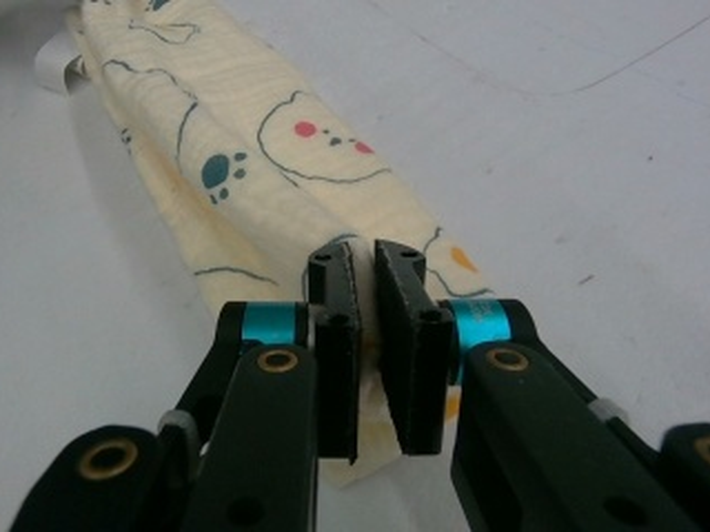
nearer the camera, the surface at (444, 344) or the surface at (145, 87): the surface at (444, 344)
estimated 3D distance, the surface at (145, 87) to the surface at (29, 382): 12.2 cm
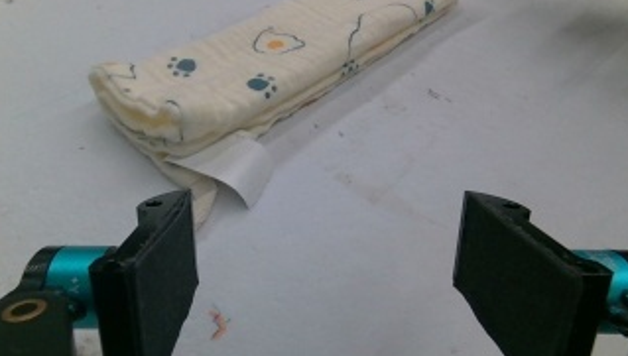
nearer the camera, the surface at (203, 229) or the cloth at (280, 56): the surface at (203, 229)
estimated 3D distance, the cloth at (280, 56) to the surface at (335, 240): 10.9 cm
